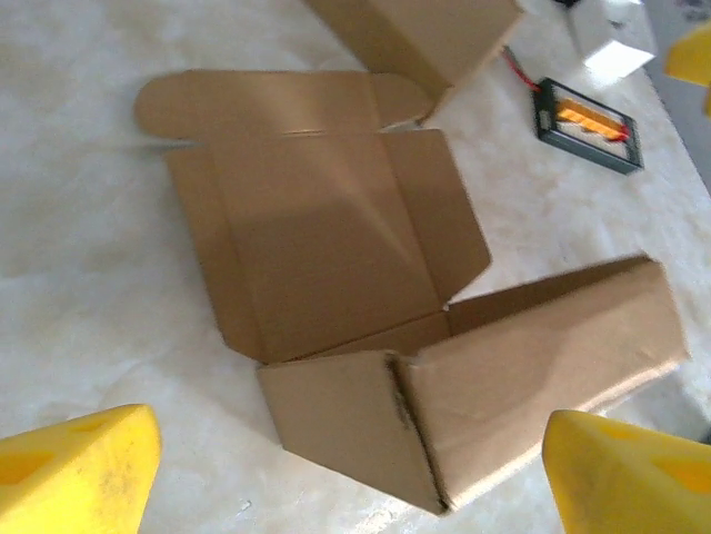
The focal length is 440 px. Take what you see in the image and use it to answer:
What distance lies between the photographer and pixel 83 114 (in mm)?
262

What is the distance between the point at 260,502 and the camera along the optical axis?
0.808 ft

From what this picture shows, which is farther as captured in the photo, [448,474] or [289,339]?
[289,339]

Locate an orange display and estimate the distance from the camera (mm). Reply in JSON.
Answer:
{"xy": [588, 121], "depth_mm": 452}

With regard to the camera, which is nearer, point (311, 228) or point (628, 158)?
point (311, 228)

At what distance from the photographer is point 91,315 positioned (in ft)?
0.775

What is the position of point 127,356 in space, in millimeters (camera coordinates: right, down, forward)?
(-121, 47, 238)

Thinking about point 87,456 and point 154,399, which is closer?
point 87,456

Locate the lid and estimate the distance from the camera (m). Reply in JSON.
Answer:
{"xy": [323, 234], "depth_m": 0.310}

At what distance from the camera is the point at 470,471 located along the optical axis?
132mm

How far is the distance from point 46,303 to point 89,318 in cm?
2.2

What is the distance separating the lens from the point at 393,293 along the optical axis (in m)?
0.321

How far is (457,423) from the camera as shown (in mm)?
133

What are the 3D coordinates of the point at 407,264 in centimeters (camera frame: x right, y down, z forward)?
(4.5, -0.5, 33.2)

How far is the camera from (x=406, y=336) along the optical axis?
12.34 inches

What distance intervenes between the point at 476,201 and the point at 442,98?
0.092 metres

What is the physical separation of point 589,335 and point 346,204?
0.652 ft

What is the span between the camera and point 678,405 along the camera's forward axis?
0.425 meters

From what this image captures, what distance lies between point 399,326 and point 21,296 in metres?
0.227
